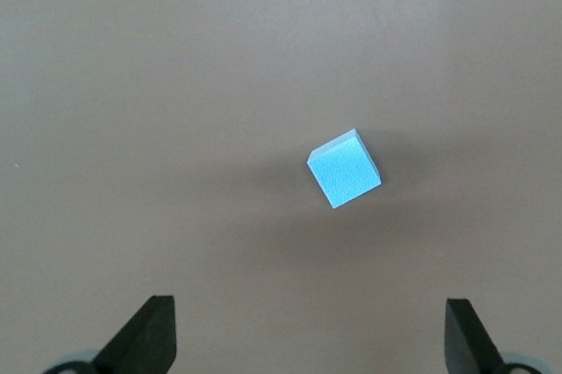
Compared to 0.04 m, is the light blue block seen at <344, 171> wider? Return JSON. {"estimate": true}
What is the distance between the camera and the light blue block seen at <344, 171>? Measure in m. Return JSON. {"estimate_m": 0.496}
